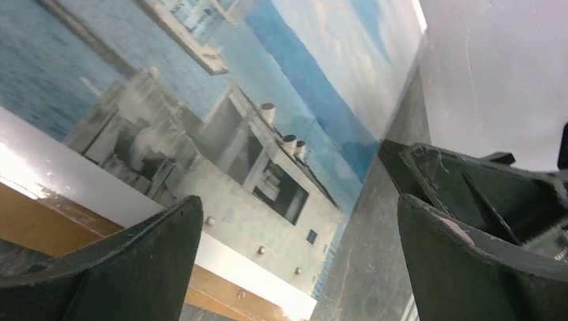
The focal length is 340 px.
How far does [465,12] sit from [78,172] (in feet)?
1.17

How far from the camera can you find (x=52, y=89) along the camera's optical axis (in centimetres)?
11.3

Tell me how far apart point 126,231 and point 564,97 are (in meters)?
0.41

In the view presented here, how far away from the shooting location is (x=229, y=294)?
179 millimetres

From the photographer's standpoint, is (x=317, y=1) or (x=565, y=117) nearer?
(x=317, y=1)

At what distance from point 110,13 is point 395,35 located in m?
0.24

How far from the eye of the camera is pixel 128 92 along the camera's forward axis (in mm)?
130

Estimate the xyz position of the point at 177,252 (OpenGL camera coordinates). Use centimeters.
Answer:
(-3.7, -3.2, -12.1)

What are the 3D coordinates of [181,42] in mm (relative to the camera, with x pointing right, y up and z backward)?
(-43, 49, -143)

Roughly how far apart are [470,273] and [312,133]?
0.476ft

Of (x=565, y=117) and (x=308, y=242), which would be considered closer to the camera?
(x=308, y=242)

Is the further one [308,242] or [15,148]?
[308,242]

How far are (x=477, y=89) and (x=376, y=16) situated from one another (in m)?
0.18

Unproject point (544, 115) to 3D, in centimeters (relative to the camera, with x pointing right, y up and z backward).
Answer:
(27.7, 4.8, -34.4)

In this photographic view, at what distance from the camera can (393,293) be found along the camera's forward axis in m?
0.35

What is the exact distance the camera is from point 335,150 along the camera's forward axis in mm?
238

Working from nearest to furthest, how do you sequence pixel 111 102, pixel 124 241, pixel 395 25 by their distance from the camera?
1. pixel 124 241
2. pixel 111 102
3. pixel 395 25

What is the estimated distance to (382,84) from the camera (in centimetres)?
28.4

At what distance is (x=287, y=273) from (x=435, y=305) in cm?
12.2

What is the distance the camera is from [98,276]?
0.08 meters

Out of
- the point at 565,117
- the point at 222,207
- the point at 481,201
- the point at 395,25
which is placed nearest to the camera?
the point at 222,207

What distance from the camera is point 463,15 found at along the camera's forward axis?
1.074 ft

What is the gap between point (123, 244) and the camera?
0.09m
